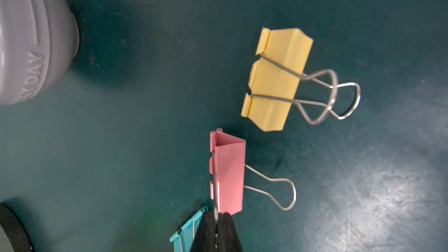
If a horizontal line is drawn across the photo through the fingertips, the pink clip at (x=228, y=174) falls above it.
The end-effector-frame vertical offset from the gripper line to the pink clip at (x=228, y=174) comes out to 0.4 centimetres up.
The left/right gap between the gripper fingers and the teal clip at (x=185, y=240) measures 2.3 centimetres to the left.
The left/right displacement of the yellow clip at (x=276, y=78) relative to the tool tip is 3.4 centimetres to the right.
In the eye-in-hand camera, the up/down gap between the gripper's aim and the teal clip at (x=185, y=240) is 6.7 centimetres down.
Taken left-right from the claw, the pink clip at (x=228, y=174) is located 1.0 centimetres to the right.
